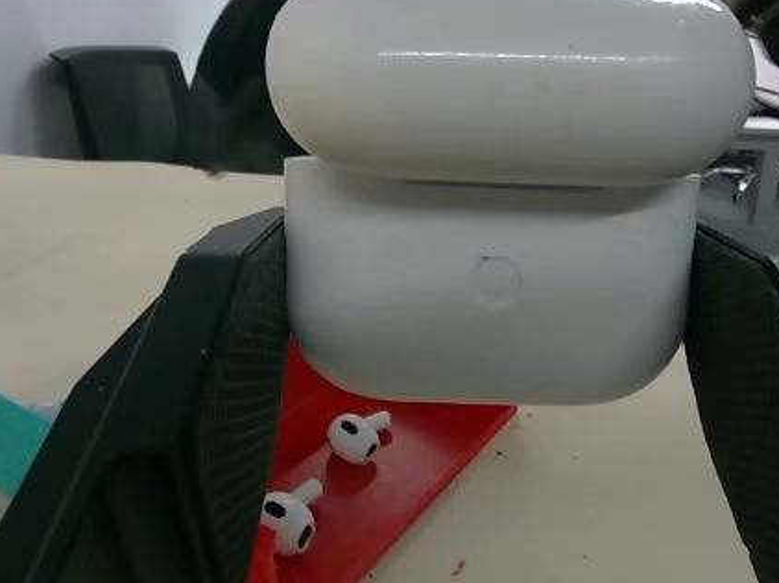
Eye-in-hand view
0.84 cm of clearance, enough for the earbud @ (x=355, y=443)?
no

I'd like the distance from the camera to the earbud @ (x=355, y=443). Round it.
It's 28 cm away.

